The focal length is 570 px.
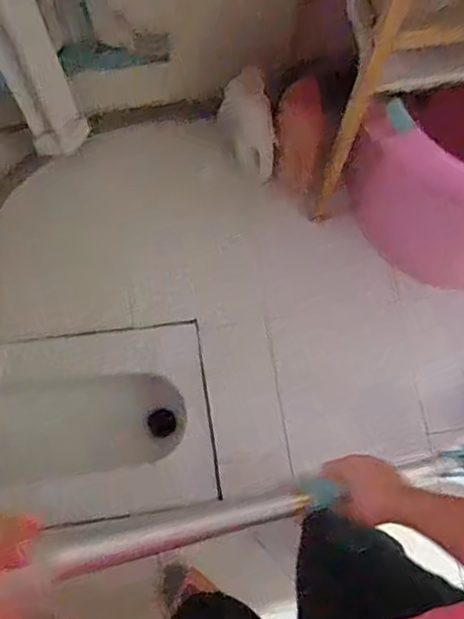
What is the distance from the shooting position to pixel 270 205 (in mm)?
1421

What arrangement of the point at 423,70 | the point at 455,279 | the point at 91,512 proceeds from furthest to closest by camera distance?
the point at 455,279 → the point at 91,512 → the point at 423,70

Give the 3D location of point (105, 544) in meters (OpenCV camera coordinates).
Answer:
(-0.255, 0.472, 1.131)

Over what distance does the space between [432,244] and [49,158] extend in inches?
35.75

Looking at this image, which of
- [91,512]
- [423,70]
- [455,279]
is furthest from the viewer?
[455,279]

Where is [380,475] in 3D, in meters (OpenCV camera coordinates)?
(0.148, 0.167, 0.577)

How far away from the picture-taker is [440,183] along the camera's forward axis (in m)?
1.30

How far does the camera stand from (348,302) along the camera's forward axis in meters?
1.46

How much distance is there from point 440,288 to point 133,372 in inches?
30.35

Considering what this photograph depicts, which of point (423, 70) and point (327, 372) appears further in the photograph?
point (327, 372)

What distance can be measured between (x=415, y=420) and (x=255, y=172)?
699mm

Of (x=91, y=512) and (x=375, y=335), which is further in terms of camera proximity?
(x=375, y=335)

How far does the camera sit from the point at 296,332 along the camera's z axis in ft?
5.07

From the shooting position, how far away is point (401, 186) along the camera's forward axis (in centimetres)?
134.3

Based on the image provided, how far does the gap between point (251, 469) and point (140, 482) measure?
24.0 cm

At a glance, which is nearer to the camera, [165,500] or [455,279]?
[165,500]

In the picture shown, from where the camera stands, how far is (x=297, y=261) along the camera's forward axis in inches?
58.06

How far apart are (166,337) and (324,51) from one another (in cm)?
68.1

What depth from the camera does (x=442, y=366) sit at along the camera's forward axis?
130.9 cm

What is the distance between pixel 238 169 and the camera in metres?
1.36

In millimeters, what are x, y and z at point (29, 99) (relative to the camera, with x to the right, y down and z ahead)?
(-405, -419, 1134)

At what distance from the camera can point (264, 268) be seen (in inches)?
59.52

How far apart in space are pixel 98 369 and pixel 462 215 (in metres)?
0.92
